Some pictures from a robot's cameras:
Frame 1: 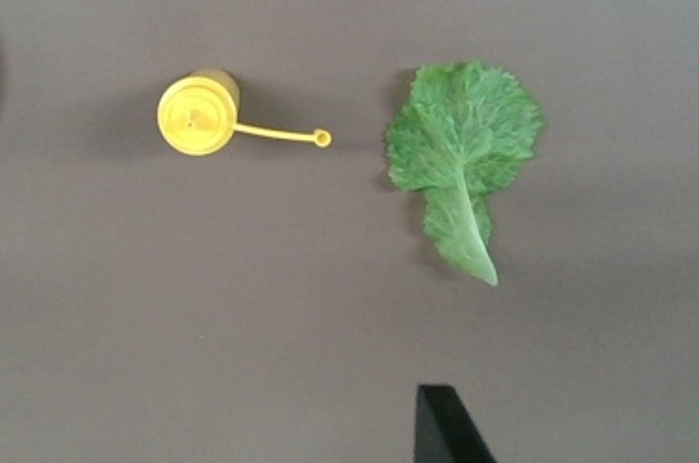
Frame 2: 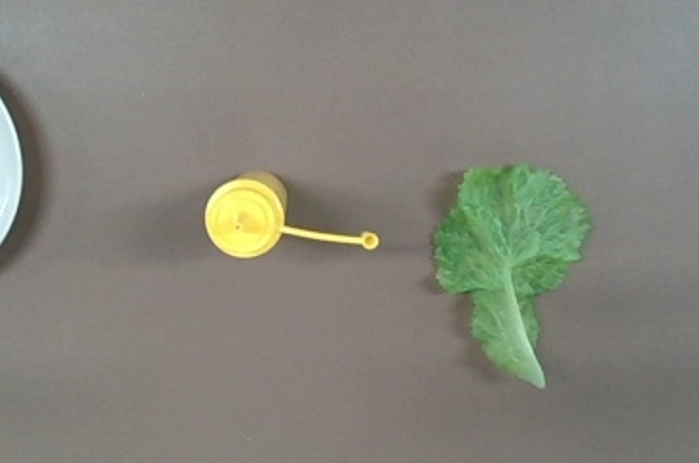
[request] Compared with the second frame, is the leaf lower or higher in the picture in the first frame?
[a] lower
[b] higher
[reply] [b] higher
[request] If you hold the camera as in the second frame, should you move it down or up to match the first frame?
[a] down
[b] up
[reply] [a] down
